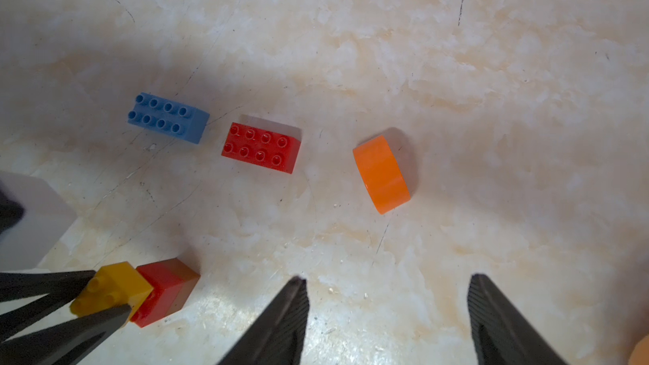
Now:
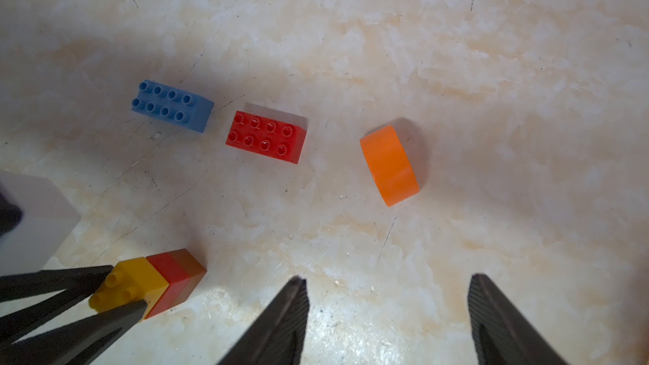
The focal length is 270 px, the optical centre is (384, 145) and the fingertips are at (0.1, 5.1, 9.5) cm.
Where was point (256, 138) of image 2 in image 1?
[251, 149]
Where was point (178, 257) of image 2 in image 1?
[170, 266]
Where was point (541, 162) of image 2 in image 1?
[526, 170]
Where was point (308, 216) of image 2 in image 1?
[302, 224]
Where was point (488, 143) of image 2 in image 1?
[476, 151]
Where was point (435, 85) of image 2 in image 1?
[425, 96]
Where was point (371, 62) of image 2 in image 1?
[363, 74]
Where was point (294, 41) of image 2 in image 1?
[288, 54]
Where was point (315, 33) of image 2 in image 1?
[309, 47]
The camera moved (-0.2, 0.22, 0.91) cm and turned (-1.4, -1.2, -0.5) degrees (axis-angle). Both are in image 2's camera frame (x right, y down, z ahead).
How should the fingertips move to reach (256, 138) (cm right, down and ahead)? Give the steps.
Match in image 1: (251, 149)
Lens distortion: small
Without the rotation = (251, 149) rotated by (1.4, 1.2, 0.5) degrees = (258, 141)
Parallax in y = 141 - 138 = 3 px, too small to triangulate
Depth by eye ≈ 25.1 cm
Right of the camera = (x - centre x) · depth / focal length = (256 - 384) · 25.1 / 270 = -11.9 cm
Down from the camera = (y - centre y) · depth / focal length = (138 - 145) · 25.1 / 270 = -0.7 cm
Offset = (right, down, depth) - fingertips = (-11.9, -0.7, 25.1) - (0.1, 5.1, 9.5) = (-12.0, -5.8, 15.6) cm
Between the fingers? no
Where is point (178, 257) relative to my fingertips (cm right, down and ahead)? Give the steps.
Match in image 1: (170, 266)
Lens distortion: small
Without the rotation = (170, 266) rotated by (1.4, 1.2, 0.5) degrees = (180, 255)
Parallax in x = 180 - 178 = 2 px, too small to triangulate
Depth by eye ≈ 23.7 cm
Right of the camera ≈ -18.2 cm
Down from the camera ≈ 9.2 cm
Offset = (right, down, depth) - fingertips = (-18.2, 9.2, 23.7) - (0.1, 5.1, 9.5) = (-18.3, 4.1, 14.2) cm
Between the fingers? no
